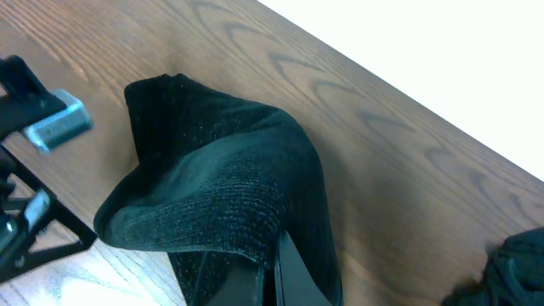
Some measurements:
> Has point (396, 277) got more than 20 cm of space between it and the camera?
yes
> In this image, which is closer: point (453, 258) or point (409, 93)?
point (453, 258)
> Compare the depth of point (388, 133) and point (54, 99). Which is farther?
point (388, 133)
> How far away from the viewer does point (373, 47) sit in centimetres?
51.4 cm
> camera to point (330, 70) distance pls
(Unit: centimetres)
53.5 cm
